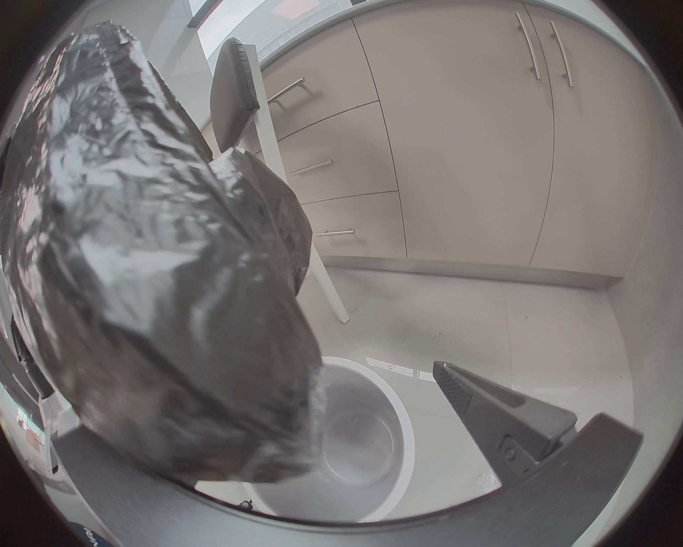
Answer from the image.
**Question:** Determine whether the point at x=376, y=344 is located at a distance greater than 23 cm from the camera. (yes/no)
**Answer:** Yes

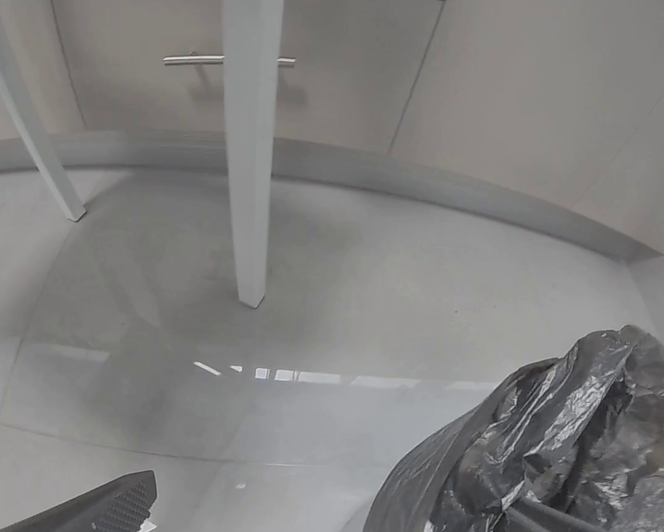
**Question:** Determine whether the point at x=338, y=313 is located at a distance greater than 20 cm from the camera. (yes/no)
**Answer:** Yes

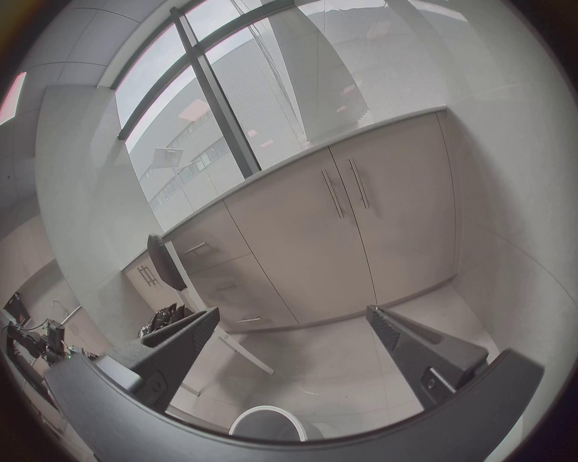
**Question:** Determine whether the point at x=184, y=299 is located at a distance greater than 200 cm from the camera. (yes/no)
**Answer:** No

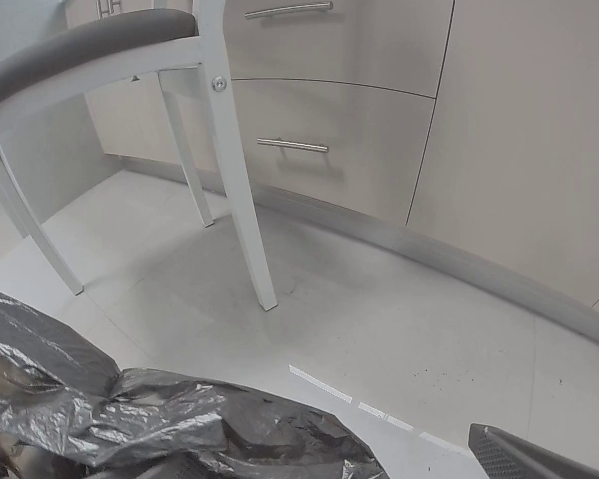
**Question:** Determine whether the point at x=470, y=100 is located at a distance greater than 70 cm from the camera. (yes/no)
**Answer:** No

